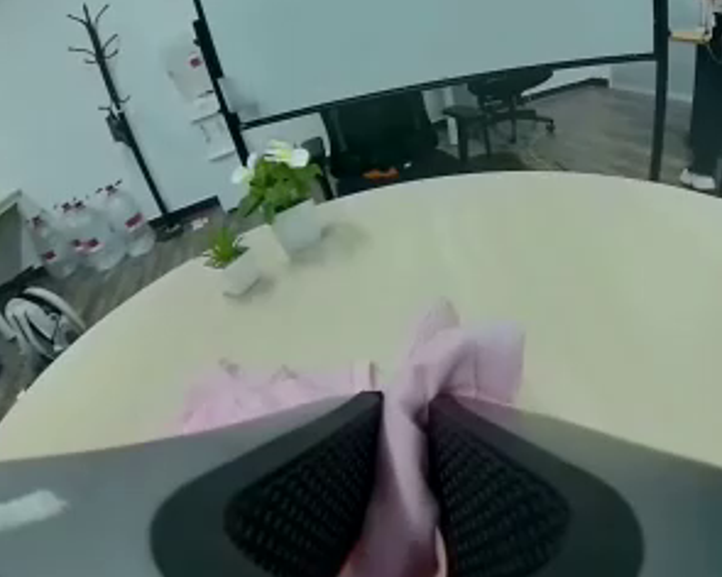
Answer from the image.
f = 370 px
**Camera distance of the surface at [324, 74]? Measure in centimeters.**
around 84.8 cm

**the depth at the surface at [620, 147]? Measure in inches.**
around 79.1 in

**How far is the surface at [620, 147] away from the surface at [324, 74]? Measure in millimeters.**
around 2221 mm

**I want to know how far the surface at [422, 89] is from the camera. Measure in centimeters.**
around 83.9 cm

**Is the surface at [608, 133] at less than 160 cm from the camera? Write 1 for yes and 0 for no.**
0

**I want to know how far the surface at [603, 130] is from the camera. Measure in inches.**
around 89.3 in

